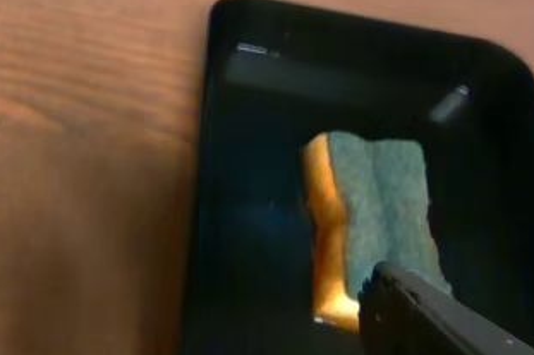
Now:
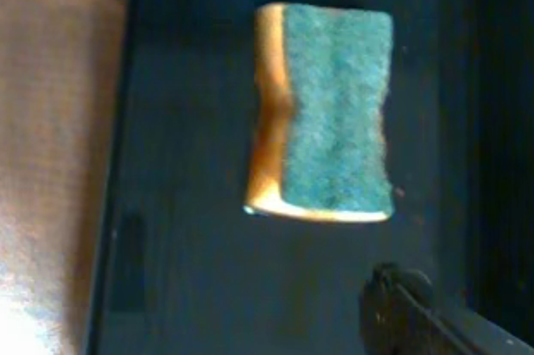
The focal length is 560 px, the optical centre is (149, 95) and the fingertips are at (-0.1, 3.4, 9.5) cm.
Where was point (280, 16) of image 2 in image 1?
[325, 142]
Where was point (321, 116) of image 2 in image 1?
[373, 224]
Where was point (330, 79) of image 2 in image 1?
[376, 194]
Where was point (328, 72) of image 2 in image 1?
[374, 188]
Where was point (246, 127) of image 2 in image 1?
[306, 248]
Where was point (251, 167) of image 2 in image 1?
[315, 281]
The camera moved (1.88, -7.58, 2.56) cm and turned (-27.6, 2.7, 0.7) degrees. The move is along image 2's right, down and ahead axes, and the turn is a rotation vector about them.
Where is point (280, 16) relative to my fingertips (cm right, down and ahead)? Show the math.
In image 1: (325, 142)
Lens distortion: small
Corrected for the turn = (325, 142) rotated by (27.6, -2.7, -0.7) degrees = (308, -141)
Disparity in y = -141 − 16 = -157 px
Pixels from centre = -141 − 95 = -236 px
Depth = (focal length × move down − pixels from centre × move ahead) ÷ disparity = (560 × (-7.58) − (-236) × 2.56) ÷ (-157) = (-4244.8 − (-604.16)) ÷ (-157) = -3640.64 ÷ (-157) = 23.2 cm
Right of the camera = (x − centre x) × depth ÷ focal length = (280 − 149) × 23.2 ÷ 560 = 5.4 cm
Down from the camera = (y − centre y) × depth ÷ focal length = (16 − 95) × 23.2 ÷ 560 = -3.3 cm
Offset = (right, down, depth) − fingertips = (5.4, -3.3, 23.2) − (-0.1, 3.4, 9.5) = (5.5, -6.7, 13.7) cm
Between the fingers? no
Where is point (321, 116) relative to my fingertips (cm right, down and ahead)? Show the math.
In image 1: (373, 224)
Lens distortion: small
Corrected for the turn = (373, 224) rotated by (27.6, -2.7, -0.7) degrees = (344, -54)
Disparity in y = -54 − 116 = -170 px
Pixels from centre = -54 − 95 = -149 px
Depth = (focal length × move down − pixels from centre × move ahead) ÷ disparity = (560 × (-7.58) − (-149) × 2.56) ÷ (-170) = (-4244.8 − (-381.44)) ÷ (-170) = -3863.36 ÷ (-170) = 22.7 cm
Right of the camera = (x − centre x) × depth ÷ focal length = (321 − 149) × 22.7 ÷ 560 = 7.0 cm
Down from the camera = (y − centre y) × depth ÷ focal length = (116 − 95) × 22.7 ÷ 560 = 0.9 cm
Offset = (right, down, depth) − fingertips = (7.0, 0.9, 22.7) − (-0.1, 3.4, 9.5) = (7.1, -2.5, 13.2) cm
Between the fingers? no
